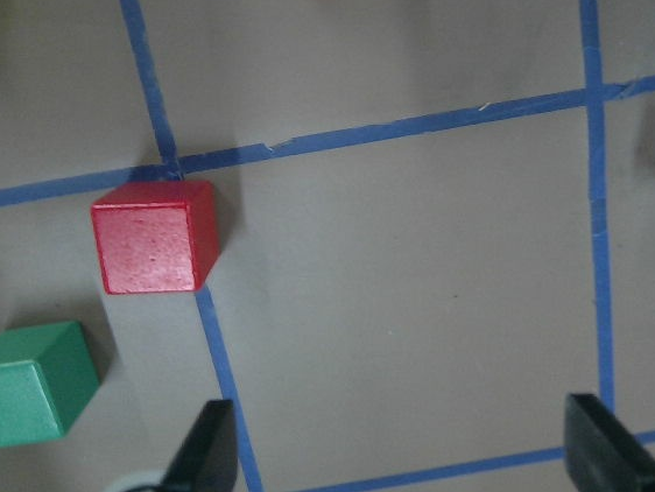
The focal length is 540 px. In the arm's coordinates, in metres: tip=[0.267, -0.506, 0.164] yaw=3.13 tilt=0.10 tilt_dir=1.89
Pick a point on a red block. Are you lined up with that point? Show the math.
Red block: at (156, 227)
Going straight down, the gripper lands at: (367, 250)
Gap right in the image ≈ -0.107 m
Gap up in the image ≈ 0.029 m
Image right, in the arm's axes = (cos(yaw), sin(yaw)) = (cos(3.13), sin(3.13)) = (-1.000, 0.012)
Image up, in the arm's axes = (-sin(yaw), cos(yaw)) = (-0.012, -1.000)
Move = gap right * image right + gap up * image up = -0.107 * (-1.000, 0.012) + 0.029 * (-0.012, -1.000) = (0.107, -0.030) m
New position = tip + move = (0.267, -0.506) + (0.107, -0.030) = (0.374, -0.536) m
Distance to move = sqrt(0.107^2 + (-0.030)^2) = 0.111 m
Lined up (within 0.02 m)? 0.111 >= 0.02, so no
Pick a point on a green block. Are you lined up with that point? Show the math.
Green block: at (40, 379)
Going straight down, the gripper lands at: (367, 250)
Gap right in the image ≈ -0.179 m
Gap up in the image ≈ -0.053 m
Image right, in the arm's axes = (cos(yaw), sin(yaw)) = (cos(3.13), sin(3.13)) = (-1.000, 0.012)
Image up, in the arm's axes = (-sin(yaw), cos(yaw)) = (-0.012, -1.000)
Move = gap right * image right + gap up * image up = -0.179 * (-1.000, 0.012) + (-0.053) * (-0.012, -1.000) = (0.180, 0.051) m
New position = tip + move = (0.267, -0.506) + (0.180, 0.051) = (0.447, -0.455) m
Distance to move = sqrt(0.180^2 + 0.051^2) = 0.187 m
Lined up (within 0.02 m)? 0.187 >= 0.02, so no
